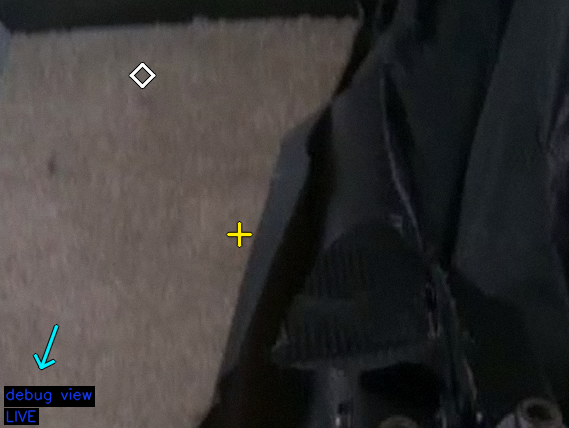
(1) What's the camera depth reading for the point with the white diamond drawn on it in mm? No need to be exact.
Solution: 642
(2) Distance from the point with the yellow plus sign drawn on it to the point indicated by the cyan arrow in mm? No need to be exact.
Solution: 212
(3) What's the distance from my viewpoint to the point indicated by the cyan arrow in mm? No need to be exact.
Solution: 551
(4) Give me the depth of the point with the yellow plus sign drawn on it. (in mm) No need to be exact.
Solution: 520
